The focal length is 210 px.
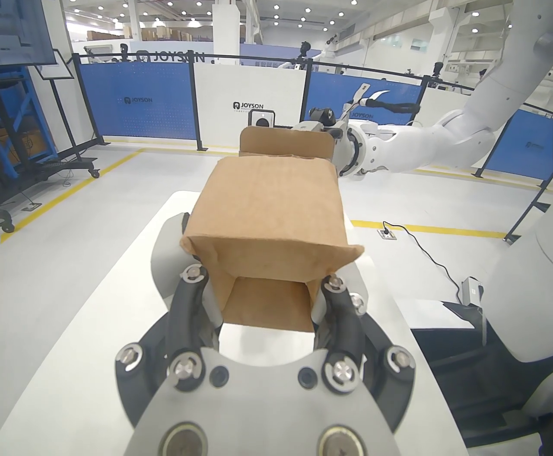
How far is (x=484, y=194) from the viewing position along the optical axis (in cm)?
249.5

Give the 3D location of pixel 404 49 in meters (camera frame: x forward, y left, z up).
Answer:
(3.950, -2.913, 3.793)

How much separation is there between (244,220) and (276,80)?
3005mm

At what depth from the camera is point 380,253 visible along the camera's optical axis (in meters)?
1.503

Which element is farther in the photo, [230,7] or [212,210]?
[230,7]

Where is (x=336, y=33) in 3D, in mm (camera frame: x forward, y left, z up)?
(4909, -1823, 5002)

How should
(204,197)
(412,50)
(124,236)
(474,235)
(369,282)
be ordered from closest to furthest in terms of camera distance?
(204,197), (369,282), (124,236), (474,235), (412,50)

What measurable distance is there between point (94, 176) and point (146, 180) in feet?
1.785

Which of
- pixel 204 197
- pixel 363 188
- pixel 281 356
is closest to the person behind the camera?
pixel 204 197

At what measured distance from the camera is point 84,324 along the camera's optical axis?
32.1cm

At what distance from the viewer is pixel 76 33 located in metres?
2.781

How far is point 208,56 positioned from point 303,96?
124.9 centimetres

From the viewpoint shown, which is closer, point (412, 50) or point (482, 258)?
point (482, 258)

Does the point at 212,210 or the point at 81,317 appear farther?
the point at 81,317

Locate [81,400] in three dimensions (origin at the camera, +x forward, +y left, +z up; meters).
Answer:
(0.238, 0.235, -0.216)

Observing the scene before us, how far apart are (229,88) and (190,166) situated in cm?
109.4

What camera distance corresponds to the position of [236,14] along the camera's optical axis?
329.4 centimetres

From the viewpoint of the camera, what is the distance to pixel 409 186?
2.496 m

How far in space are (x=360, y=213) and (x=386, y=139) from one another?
68.60 inches

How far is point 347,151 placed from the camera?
255mm

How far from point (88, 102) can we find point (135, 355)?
3.957 m

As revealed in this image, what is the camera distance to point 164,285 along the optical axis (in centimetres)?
10.0

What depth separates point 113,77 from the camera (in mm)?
2466
